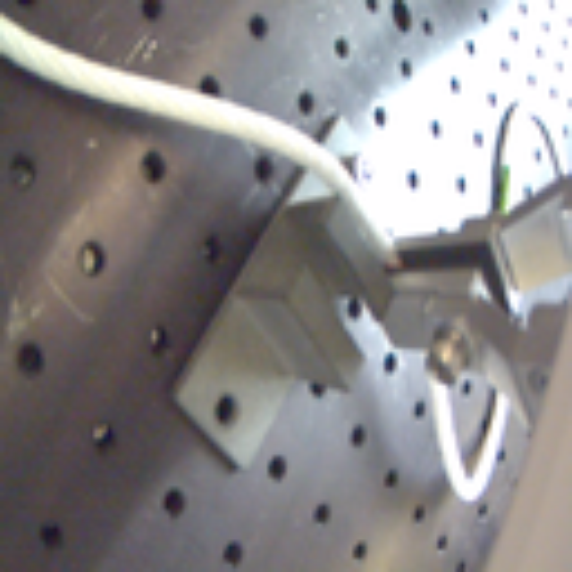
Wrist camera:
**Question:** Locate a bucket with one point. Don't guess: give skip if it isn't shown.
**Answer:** skip

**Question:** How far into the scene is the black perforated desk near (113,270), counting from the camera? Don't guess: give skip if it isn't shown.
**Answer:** The camera is 11.3 cm from the black perforated desk near (113,270).

